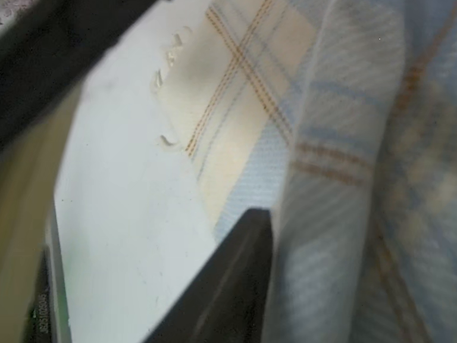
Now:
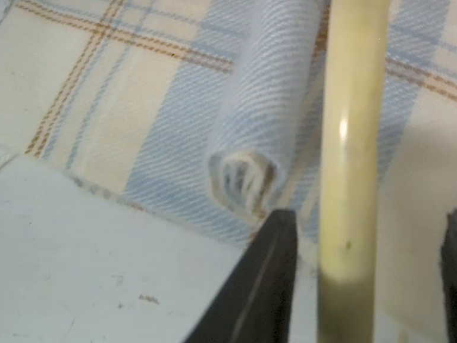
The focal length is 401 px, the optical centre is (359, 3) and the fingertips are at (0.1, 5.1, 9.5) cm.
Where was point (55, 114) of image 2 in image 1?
[202, 125]
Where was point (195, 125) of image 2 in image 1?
[258, 200]
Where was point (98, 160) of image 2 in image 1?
[210, 185]
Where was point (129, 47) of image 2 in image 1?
[246, 82]
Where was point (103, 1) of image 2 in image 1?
[245, 25]
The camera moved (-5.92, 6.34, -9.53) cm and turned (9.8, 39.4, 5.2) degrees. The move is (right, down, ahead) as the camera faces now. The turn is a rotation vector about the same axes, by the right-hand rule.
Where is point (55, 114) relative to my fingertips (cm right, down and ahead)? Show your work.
In image 1: (202, 125)
Lens distortion: small
With the camera's turn undone = (202, 125) rotated by (-9.8, -39.4, -5.2) degrees = (-392, 425)
Disparity in x = -392 - 55 = -447 px
Pixels from centre = -392 - 359 = -751 px
Depth = (focal length × move right - pixels from centre × move ahead) / disparity = (401 × (-5.92) - (-751) × (-9.53)) / (-447) = (-2373.92 - 7157.03) / (-447) = -9530.95 / (-447) = 21.3 cm
Right of the camera ≈ -16.2 cm
Down from the camera ≈ 5.5 cm
Offset = (right, down, depth) - fingertips = (-16.2, 5.5, 21.3) - (0.1, 5.1, 9.5) = (-16.3, 0.4, 11.8) cm
Between the fingers? no
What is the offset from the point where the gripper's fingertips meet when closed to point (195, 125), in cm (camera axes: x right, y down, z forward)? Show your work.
In image 1: (258, 200)
Lens distortion: small
With the camera's turn undone = (258, 200) rotated by (-9.8, -39.4, -5.2) degrees = (-201, 508)
Disparity in x = -201 - 195 = -396 px
Pixels from centre = -201 - 359 = -560 px
Depth = (focal length × move right - pixels from centre × move ahead) / disparity = (401 × (-5.92) - (-560) × (-9.53)) / (-396) = (-2373.92 - 5336.8) / (-396) = -7710.72 / (-396) = 19.5 cm
Right of the camera ≈ -8.0 cm
Down from the camera ≈ 5.5 cm
Offset = (right, down, depth) - fingertips = (-8.0, 5.5, 19.5) - (0.1, 5.1, 9.5) = (-8.1, 0.4, 10.0) cm
Between the fingers? no
